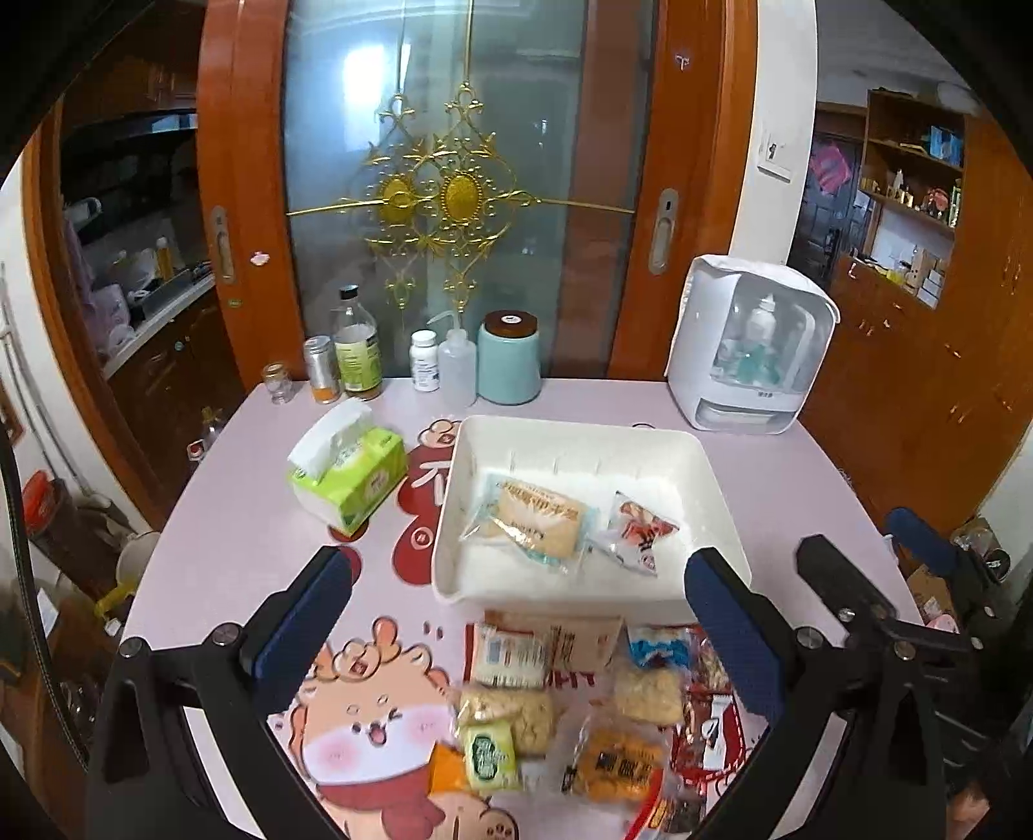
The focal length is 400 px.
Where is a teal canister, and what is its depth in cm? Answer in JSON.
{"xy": [507, 339], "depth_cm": 60.0}
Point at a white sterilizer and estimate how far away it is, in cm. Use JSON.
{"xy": [755, 331], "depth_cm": 55.5}
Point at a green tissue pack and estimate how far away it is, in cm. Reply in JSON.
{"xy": [367, 470], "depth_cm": 44.9}
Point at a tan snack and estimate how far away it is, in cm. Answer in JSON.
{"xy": [529, 713], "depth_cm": 28.6}
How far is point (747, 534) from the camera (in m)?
0.483
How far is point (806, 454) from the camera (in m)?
0.626
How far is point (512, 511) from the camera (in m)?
0.454
